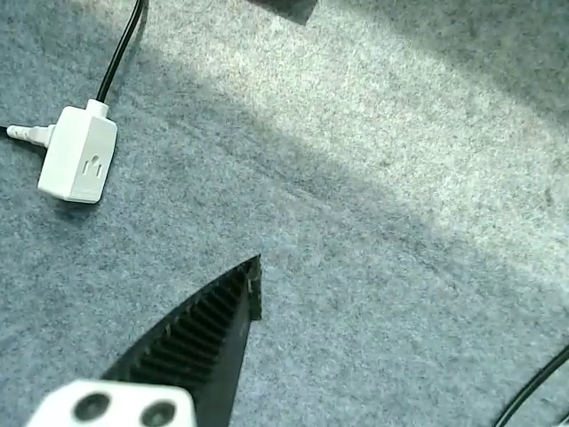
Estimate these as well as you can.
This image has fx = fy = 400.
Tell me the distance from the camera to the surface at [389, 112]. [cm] approx. 23.6 cm
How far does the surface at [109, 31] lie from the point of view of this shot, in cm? approx. 23.6 cm
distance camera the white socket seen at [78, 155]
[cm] approx. 20.9 cm
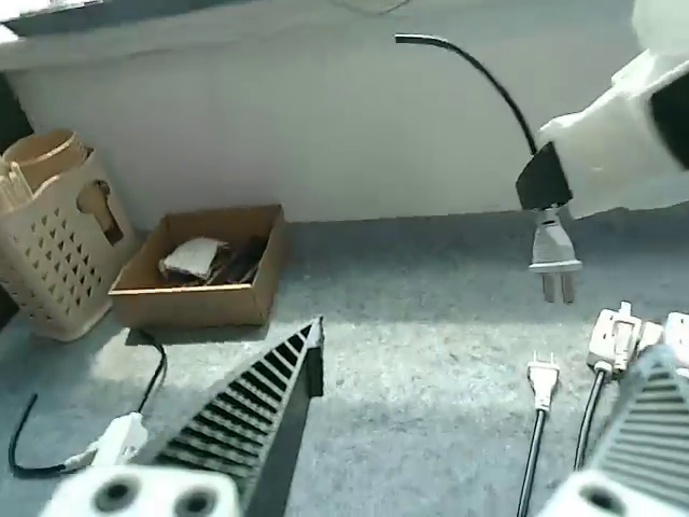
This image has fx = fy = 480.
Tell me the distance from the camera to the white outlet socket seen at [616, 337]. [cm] approx. 36.9 cm
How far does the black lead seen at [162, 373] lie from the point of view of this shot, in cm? approx. 44.6 cm
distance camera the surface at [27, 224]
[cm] approx. 44.7 cm
